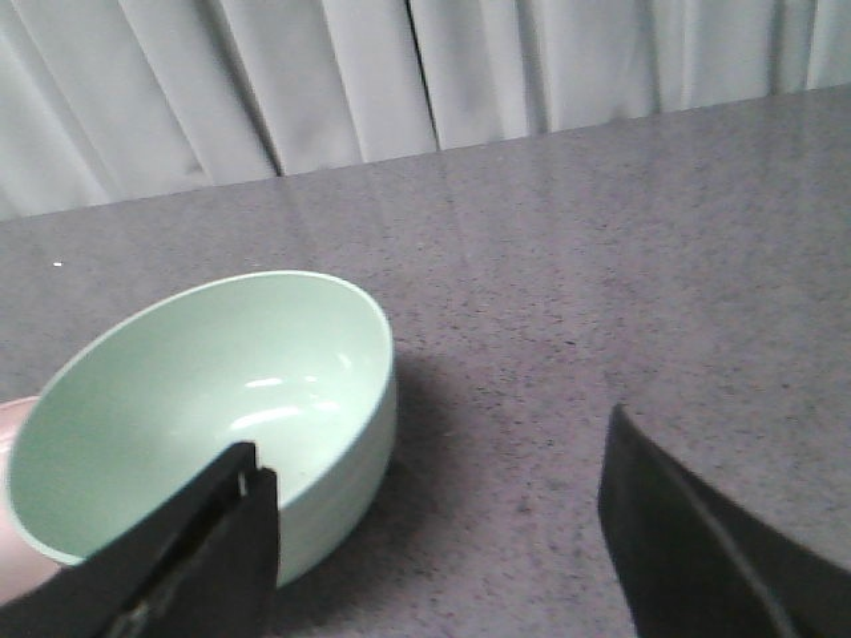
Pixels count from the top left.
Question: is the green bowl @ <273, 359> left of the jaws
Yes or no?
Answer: yes

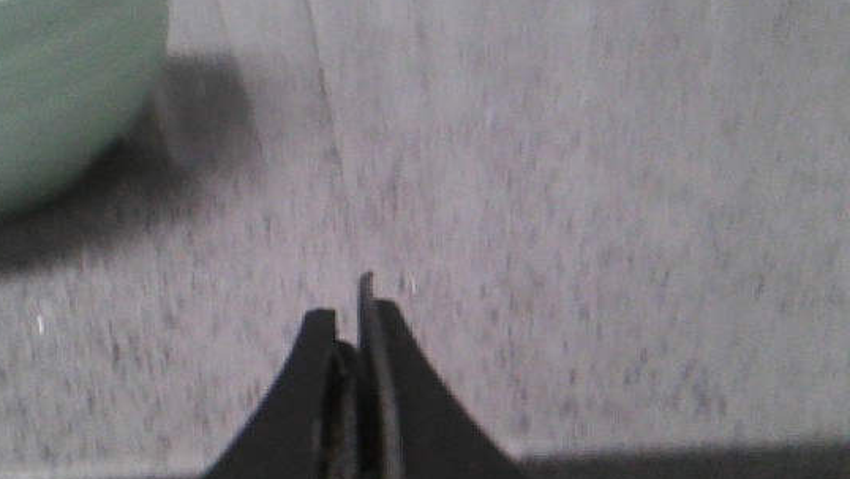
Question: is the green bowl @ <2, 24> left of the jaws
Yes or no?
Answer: yes

